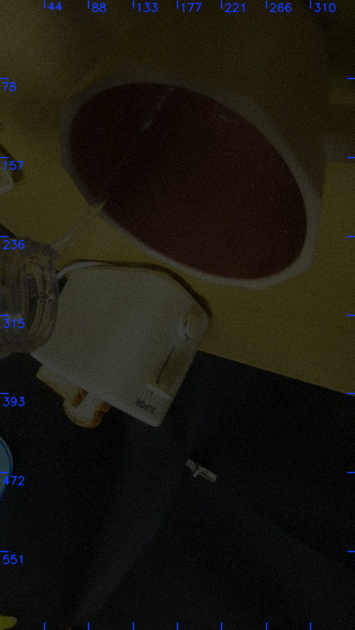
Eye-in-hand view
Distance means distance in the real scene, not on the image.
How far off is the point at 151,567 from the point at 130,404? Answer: 35.2 inches
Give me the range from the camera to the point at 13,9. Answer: 5.0 inches
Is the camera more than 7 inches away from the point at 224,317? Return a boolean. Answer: true
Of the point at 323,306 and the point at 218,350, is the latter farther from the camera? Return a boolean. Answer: true
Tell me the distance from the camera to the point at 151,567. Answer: 36.7 inches
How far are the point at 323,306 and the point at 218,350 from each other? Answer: 12.0 inches
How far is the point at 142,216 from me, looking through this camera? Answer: 4.8 inches
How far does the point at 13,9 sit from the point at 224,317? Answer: 16.5 inches
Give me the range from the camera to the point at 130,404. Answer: 14.5 inches
